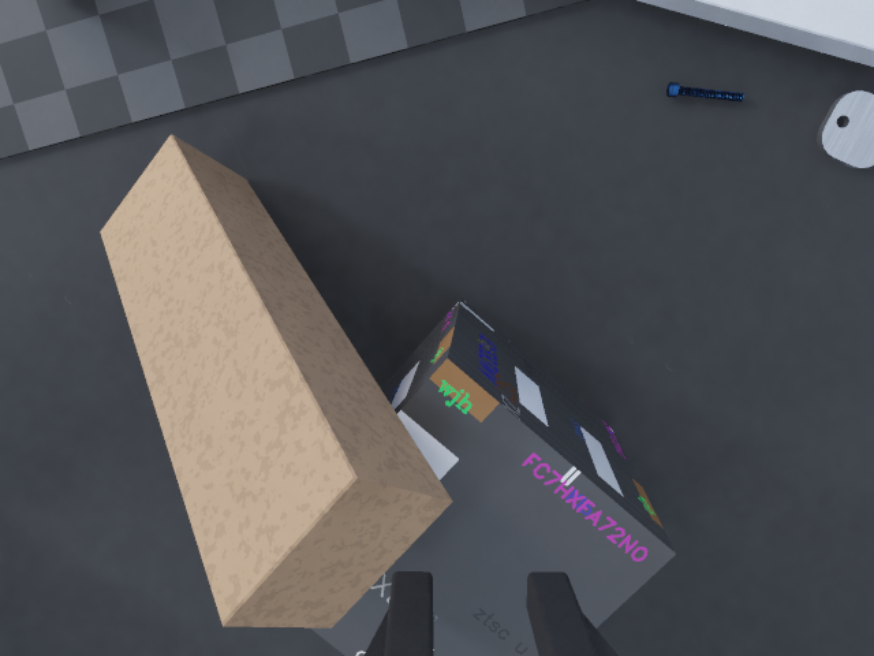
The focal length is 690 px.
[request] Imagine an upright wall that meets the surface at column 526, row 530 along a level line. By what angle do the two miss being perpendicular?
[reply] 0 degrees
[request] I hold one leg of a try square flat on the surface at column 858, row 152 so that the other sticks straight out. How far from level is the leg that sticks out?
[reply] 90 degrees
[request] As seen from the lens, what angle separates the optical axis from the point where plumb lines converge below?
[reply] 12 degrees
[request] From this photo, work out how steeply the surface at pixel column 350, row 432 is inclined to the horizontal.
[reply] 90 degrees
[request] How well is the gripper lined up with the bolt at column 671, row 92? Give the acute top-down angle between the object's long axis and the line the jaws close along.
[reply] 6 degrees
